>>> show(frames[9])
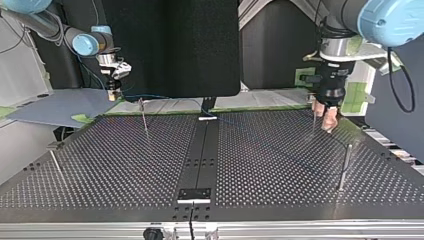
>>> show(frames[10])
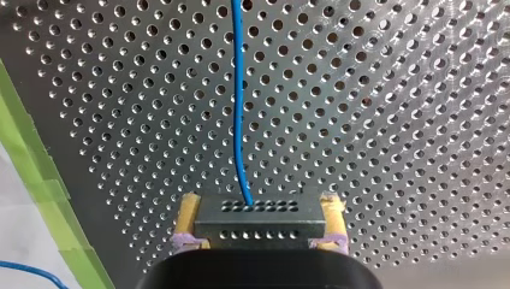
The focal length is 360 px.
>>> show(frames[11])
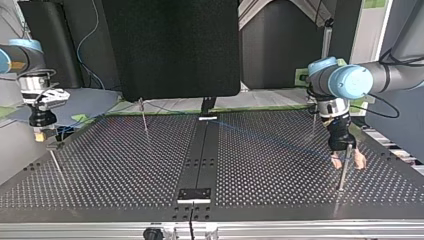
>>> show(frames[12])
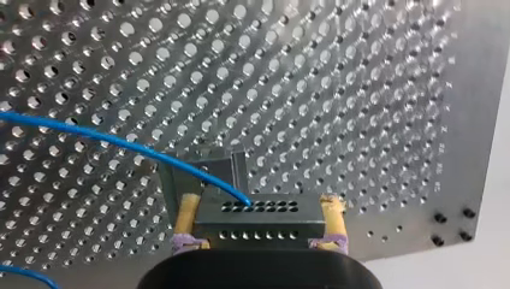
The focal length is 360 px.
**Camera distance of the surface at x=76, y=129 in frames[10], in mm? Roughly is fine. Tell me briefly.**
It's about 344 millimeters away.

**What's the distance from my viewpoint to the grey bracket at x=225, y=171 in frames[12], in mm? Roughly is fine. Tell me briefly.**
About 181 millimeters.

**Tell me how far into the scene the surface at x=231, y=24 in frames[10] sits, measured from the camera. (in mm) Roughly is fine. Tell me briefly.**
Depth: 289 millimeters.

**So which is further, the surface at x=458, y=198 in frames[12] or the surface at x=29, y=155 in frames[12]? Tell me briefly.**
The surface at x=458, y=198 in frames[12] is further.

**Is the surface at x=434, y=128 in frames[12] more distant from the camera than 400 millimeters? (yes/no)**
no

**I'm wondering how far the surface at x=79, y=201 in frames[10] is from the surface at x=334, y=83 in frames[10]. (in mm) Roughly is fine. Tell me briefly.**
My estimate is 287 millimeters.

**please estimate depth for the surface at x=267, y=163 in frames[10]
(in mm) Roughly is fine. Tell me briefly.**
The camera is 352 millimeters from the surface at x=267, y=163 in frames[10].

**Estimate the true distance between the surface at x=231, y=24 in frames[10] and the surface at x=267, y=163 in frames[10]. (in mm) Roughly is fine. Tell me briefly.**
132 millimeters or so.

